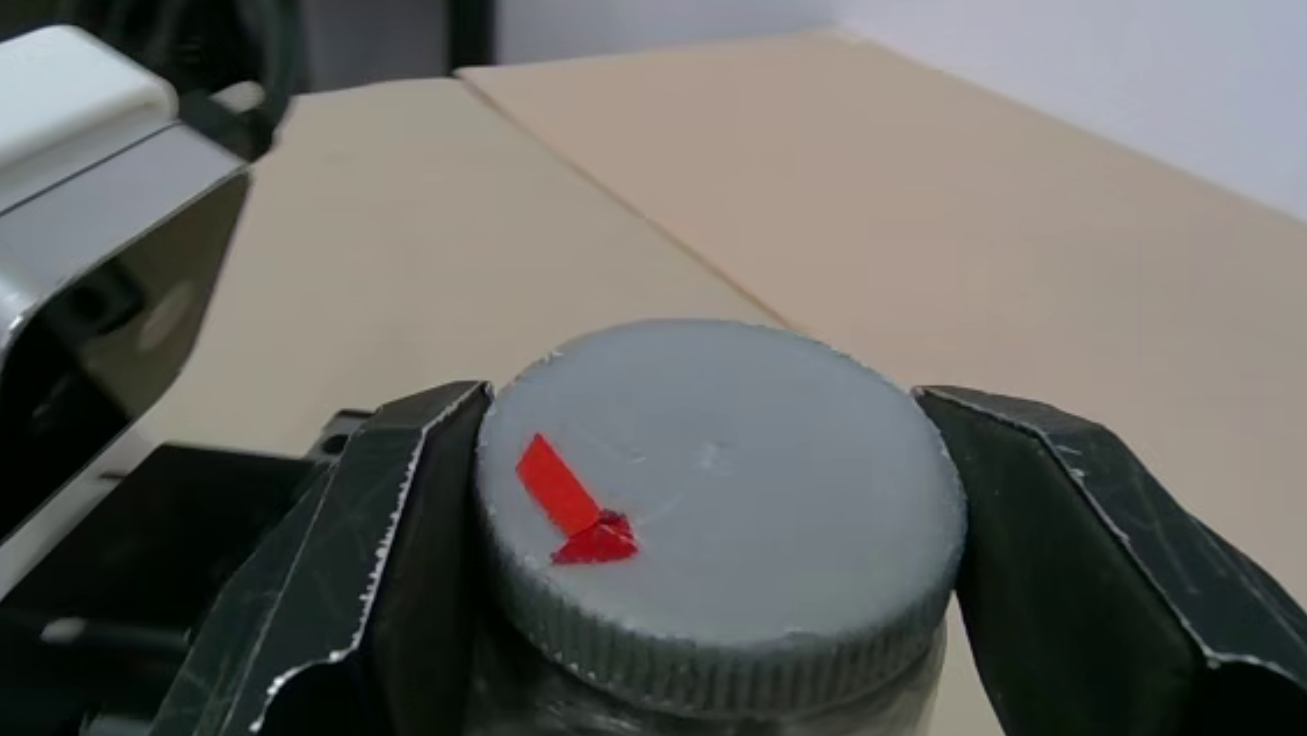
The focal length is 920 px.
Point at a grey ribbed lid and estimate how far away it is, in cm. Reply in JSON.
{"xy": [788, 491], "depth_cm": 8.3}
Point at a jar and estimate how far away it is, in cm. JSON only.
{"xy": [725, 514], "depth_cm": 8.0}
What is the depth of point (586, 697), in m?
0.08
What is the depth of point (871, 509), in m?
0.08
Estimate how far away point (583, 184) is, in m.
0.52
